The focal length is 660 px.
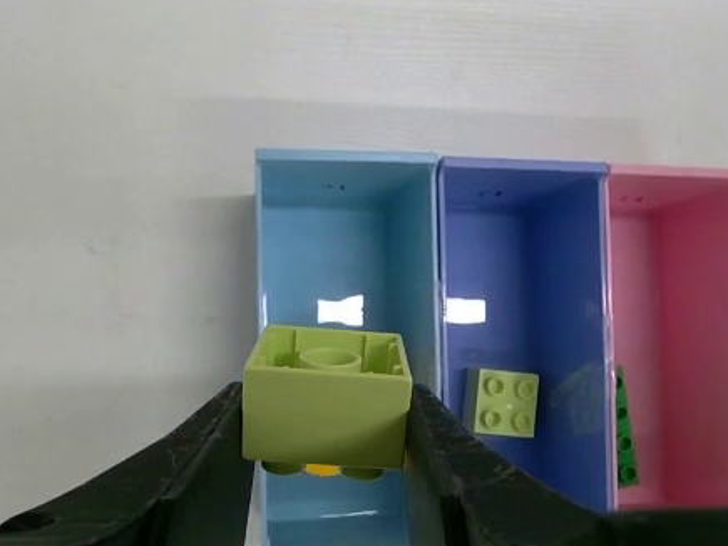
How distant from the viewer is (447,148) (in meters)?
0.353

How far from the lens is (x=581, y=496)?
29.2cm

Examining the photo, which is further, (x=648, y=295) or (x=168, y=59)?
(x=648, y=295)

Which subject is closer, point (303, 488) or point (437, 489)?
point (437, 489)

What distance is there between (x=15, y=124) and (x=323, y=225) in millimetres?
155

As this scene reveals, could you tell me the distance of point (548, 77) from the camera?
368mm

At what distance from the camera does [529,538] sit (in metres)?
0.064

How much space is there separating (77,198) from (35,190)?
20mm

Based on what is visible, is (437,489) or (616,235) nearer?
(437,489)

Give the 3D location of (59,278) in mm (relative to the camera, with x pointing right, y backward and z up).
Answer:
(-146, -311, -3)

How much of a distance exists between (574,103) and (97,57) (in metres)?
0.250

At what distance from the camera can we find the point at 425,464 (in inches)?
3.78

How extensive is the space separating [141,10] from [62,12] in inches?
1.47

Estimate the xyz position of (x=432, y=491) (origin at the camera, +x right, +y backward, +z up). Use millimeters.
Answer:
(9, -86, -29)

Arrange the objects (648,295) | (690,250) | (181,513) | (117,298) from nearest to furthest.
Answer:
(181,513) < (117,298) < (690,250) < (648,295)

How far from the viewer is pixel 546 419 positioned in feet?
1.071

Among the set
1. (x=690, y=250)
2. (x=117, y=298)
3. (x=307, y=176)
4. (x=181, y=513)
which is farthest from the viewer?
(x=690, y=250)

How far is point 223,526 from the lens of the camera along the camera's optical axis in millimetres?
107

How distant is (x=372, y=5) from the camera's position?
0.354 meters

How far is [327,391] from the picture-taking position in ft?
0.396

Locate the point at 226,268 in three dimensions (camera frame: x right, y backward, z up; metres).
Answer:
(-0.068, -0.326, 0.002)

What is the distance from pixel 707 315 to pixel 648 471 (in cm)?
9.1

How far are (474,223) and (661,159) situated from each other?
0.118 m
